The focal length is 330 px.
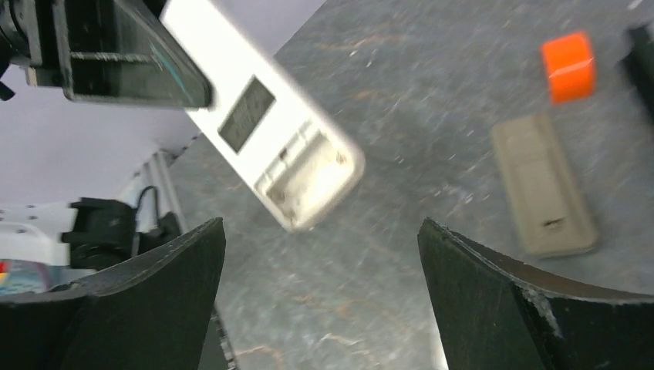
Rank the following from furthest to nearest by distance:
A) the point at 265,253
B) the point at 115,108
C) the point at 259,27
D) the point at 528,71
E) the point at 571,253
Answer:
1. the point at 259,27
2. the point at 115,108
3. the point at 265,253
4. the point at 528,71
5. the point at 571,253

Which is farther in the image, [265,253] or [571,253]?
[265,253]

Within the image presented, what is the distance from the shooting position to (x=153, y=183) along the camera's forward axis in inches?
25.78

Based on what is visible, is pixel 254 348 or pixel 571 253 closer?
pixel 571 253

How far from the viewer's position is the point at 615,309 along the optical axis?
4.9 cm

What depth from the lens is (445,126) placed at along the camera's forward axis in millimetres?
369

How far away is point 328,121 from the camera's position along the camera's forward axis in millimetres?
153

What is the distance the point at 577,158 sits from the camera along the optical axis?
284mm

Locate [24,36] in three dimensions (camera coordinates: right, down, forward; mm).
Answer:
(-183, -91, 201)

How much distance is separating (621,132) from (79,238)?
0.550 metres

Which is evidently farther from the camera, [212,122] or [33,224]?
[33,224]

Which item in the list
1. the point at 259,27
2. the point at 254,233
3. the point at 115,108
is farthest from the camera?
the point at 259,27

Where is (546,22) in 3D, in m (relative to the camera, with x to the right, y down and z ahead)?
(0.242, -0.179, 0.361)

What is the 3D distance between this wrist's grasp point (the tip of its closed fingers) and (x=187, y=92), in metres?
0.090

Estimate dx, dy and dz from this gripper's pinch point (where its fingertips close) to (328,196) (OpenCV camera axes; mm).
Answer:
(3, -12, 9)

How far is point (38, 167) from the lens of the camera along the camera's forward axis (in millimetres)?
621

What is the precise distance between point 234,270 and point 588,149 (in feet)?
1.320

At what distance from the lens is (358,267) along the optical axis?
345 mm

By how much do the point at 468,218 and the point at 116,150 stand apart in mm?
676

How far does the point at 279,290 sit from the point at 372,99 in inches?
10.71

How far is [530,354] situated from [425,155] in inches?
12.27

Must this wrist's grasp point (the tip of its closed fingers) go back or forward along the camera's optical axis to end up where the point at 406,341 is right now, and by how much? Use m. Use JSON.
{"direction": "forward", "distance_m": 0.140}

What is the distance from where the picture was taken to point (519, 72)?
351mm

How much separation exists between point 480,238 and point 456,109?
153 mm

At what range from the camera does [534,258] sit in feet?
0.877

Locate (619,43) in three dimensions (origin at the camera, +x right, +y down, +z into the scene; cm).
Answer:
(27.6, -13.4, 31.0)

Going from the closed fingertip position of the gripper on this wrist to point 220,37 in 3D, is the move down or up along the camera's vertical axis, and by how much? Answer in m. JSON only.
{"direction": "up", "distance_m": 0.088}
